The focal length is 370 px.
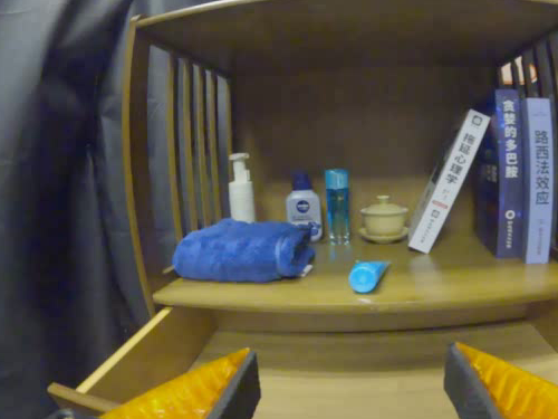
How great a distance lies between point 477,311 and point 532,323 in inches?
3.64

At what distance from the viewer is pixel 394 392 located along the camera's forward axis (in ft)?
1.133

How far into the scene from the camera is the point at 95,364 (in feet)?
2.448

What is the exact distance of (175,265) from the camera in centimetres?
46.2

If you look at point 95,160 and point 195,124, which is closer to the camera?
point 195,124

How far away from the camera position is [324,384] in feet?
1.256

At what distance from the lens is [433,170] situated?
0.645 metres

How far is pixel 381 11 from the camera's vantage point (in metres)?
0.379

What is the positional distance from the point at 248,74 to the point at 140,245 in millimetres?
452

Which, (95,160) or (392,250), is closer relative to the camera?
(392,250)

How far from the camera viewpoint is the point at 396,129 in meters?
0.652

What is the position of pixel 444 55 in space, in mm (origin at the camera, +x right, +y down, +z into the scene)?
(272, -311, 532)

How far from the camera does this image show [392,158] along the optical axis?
662mm

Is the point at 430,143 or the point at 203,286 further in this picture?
the point at 430,143

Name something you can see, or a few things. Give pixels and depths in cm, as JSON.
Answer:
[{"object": "white pump bottle", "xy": [240, 189], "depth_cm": 62.4}, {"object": "blue tube", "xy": [367, 275], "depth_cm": 37.5}, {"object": "lidded cup", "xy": [383, 219], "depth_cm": 57.8}, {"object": "folded blue towel", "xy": [243, 249], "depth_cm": 44.3}, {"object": "countertop", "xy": [478, 282], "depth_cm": 36.8}, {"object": "small white bottle", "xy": [304, 205], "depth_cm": 63.5}]

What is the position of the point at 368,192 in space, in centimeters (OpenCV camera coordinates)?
(17.0, -3.7, 68.1)

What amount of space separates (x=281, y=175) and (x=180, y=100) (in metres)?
0.276

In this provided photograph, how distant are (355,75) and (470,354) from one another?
653 millimetres
